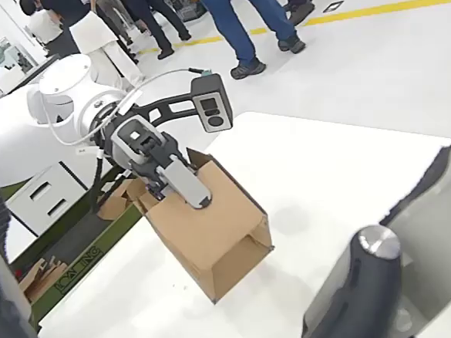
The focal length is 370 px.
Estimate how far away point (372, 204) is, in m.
0.435
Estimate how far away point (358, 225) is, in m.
0.426
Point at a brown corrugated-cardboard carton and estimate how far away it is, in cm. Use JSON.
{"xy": [222, 241], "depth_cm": 30.9}
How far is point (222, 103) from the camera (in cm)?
41.1
